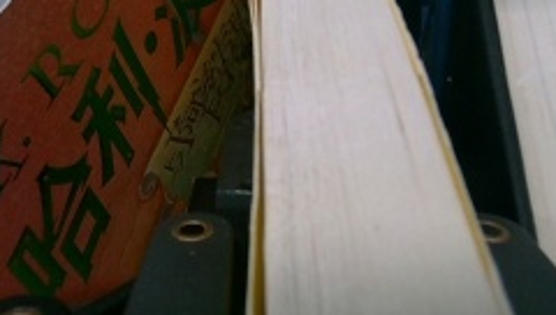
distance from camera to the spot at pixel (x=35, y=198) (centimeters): 8
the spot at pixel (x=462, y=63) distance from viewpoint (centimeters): 10
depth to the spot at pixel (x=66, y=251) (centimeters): 9
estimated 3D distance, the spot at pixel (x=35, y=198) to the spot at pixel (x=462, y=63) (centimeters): 8
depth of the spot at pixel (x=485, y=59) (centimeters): 9
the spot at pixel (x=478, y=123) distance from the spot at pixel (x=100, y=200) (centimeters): 7
